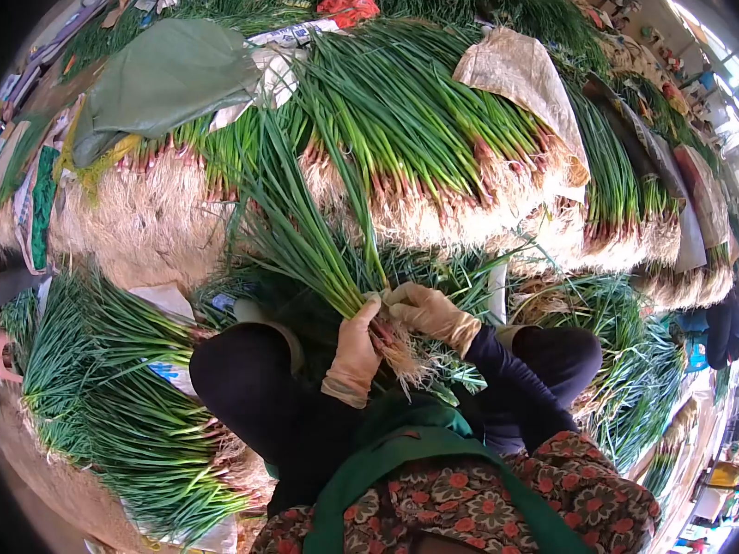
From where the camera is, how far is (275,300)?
25.27 inches

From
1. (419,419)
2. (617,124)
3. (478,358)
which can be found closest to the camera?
(478,358)

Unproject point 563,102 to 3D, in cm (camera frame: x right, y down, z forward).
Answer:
(49.8, -46.2, 50.5)

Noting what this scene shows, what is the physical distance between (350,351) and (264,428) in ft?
0.596

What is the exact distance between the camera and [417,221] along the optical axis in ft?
1.633

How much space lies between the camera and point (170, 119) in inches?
13.54

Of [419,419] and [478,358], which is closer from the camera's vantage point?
[478,358]

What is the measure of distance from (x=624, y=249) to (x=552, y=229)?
0.924 feet

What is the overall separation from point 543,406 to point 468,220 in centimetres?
36.2

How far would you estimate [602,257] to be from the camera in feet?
1.963

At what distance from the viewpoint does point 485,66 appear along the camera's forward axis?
0.448 metres

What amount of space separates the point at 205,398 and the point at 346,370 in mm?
197

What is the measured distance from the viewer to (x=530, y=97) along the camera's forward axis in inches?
18.01

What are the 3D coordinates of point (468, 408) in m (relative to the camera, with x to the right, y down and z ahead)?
(0.173, 0.235, 0.443)

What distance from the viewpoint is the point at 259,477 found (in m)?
0.522

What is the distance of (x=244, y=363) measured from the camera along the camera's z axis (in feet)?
1.184

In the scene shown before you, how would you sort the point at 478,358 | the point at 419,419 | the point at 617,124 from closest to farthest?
1. the point at 478,358
2. the point at 419,419
3. the point at 617,124

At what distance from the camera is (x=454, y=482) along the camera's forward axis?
0.221m

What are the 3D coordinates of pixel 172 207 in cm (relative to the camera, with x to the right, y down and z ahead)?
(-38.8, -13.4, 44.6)

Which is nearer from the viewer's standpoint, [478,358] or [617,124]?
[478,358]

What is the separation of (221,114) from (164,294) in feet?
1.613

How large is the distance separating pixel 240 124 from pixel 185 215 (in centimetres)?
21.8

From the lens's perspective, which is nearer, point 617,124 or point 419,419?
point 419,419
